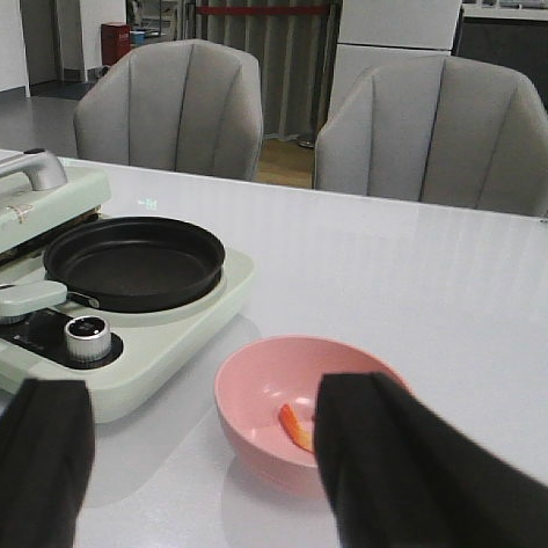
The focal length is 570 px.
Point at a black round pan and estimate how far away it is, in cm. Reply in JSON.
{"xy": [134, 263], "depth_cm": 54.4}
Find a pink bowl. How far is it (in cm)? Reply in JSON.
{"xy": [277, 371], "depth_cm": 42.3}
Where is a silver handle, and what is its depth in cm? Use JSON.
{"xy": [39, 165], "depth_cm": 53.8}
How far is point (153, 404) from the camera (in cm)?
44.8
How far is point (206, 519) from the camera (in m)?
0.356
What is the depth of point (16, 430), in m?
0.089
